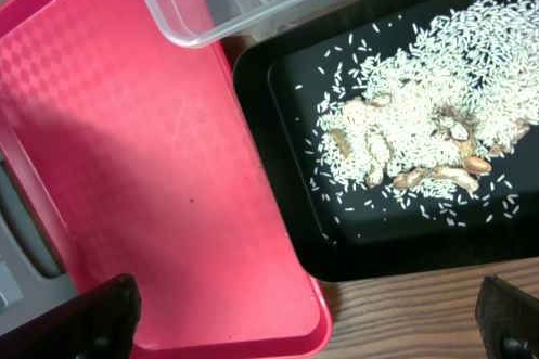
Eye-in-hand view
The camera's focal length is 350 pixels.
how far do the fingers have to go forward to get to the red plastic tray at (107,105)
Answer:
About 0.255 m
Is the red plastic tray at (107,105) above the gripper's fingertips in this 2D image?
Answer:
Yes
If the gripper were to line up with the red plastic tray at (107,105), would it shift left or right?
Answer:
Left
